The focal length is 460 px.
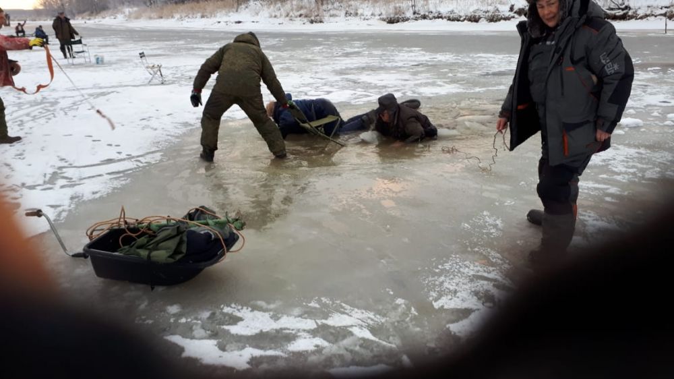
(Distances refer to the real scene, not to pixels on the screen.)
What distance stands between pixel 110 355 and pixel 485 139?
4.77 meters

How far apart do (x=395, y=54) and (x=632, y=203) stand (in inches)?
444

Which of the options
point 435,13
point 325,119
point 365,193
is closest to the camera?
point 365,193

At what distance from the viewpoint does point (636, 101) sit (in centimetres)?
711

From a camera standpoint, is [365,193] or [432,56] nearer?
[365,193]

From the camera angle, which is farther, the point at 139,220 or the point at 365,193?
the point at 365,193

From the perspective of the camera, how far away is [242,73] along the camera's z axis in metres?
4.80

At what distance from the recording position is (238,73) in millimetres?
4801

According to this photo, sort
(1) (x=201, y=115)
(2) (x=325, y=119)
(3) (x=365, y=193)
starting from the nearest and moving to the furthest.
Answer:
(3) (x=365, y=193)
(2) (x=325, y=119)
(1) (x=201, y=115)

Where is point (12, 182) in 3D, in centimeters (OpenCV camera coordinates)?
(-326, -7, 463)

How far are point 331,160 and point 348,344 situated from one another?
10.4ft

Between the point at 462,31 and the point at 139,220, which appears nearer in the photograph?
the point at 139,220

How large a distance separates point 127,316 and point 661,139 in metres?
5.73

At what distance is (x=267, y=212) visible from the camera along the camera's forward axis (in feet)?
12.7

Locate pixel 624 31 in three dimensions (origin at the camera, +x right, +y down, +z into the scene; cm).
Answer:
(1162, -639, 1861)

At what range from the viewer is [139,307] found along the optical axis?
2.62 m

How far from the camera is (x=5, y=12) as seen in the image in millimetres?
5383

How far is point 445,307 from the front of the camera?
100 inches

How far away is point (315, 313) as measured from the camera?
8.29 ft

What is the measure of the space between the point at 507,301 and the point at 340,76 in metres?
8.63

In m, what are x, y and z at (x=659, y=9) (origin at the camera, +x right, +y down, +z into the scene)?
(15.68, -8.77, 22.39)

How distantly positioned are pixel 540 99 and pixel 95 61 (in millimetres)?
15248

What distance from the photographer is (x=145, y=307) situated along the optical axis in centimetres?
262
